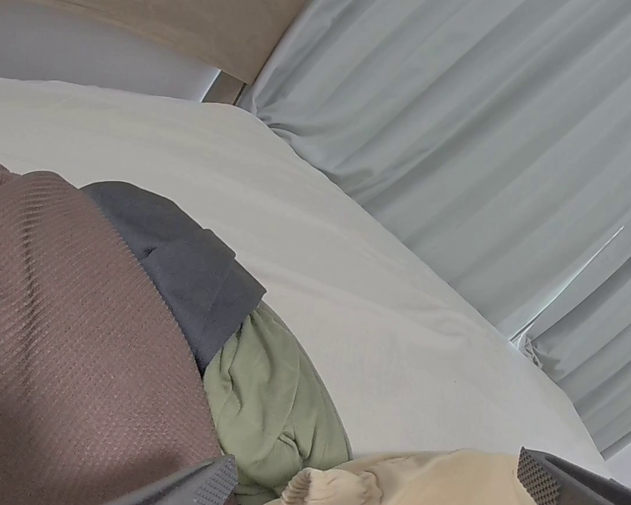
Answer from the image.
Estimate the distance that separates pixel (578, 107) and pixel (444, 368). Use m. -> Roughly 1.079 meters.
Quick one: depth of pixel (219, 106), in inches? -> 32.4 inches from the camera.
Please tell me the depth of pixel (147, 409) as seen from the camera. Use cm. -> About 10.6 centimeters.
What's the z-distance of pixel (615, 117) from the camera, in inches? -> 29.5 inches, roughly.
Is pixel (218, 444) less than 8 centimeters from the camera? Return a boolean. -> false
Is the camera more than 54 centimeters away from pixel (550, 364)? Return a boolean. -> true
